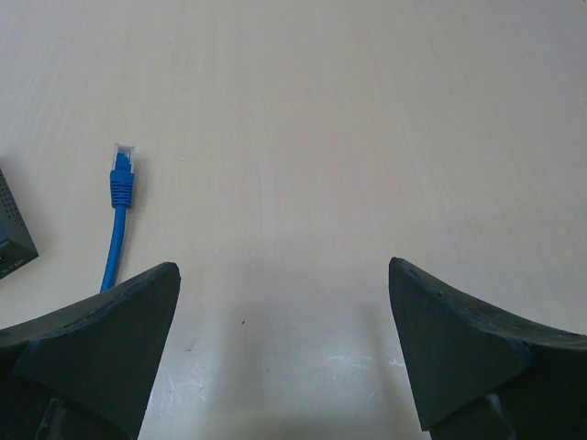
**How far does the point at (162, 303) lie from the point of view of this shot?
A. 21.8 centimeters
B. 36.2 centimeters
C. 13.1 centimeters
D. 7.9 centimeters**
C.

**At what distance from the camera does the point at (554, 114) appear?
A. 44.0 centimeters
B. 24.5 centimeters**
B.

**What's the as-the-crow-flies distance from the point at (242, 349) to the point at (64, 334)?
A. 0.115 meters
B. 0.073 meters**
A.

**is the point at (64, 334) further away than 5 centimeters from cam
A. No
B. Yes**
B.

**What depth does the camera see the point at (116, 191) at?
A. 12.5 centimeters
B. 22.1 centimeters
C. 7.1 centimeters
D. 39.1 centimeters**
B.

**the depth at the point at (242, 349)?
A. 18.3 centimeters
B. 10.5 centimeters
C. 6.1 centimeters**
A.

